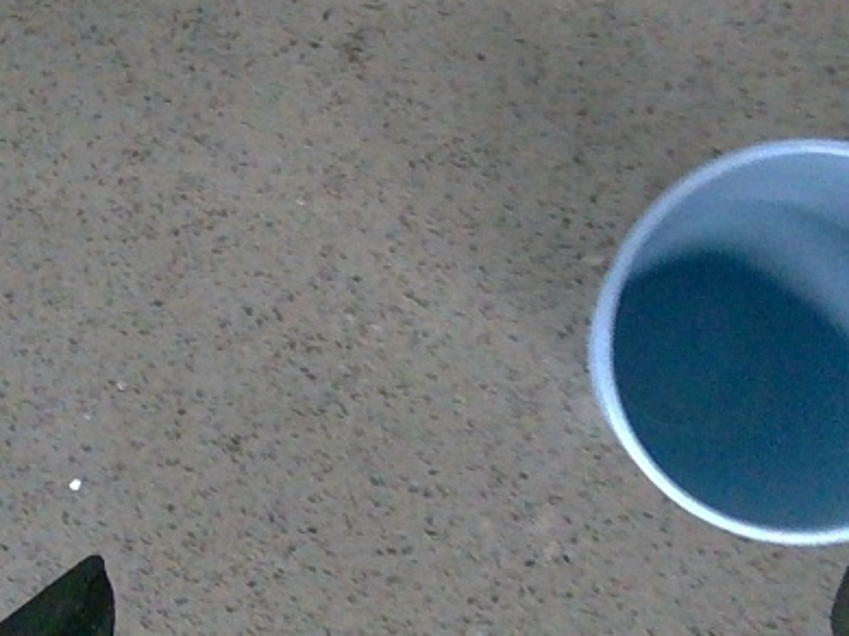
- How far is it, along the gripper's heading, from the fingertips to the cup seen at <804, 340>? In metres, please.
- 0.151 m
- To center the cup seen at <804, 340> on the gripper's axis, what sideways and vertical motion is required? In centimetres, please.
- 11.5 cm to the right / 4.1 cm down
